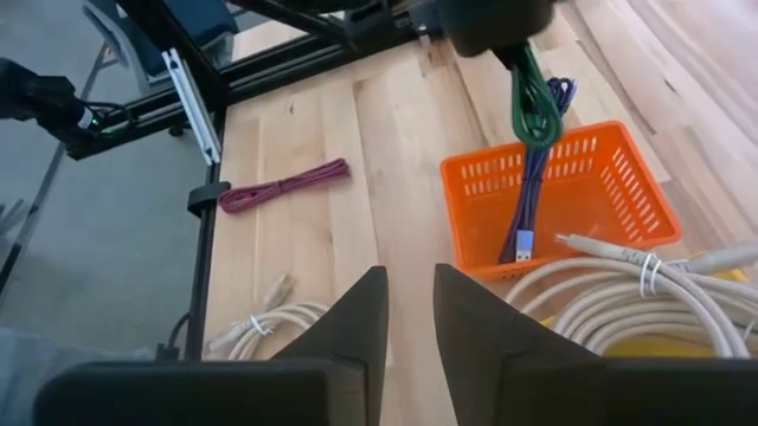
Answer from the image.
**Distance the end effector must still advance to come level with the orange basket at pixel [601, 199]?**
230 mm

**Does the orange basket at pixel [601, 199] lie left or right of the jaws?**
Right

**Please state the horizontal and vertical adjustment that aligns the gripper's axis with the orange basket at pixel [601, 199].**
Right: 191 mm; down: 50 mm

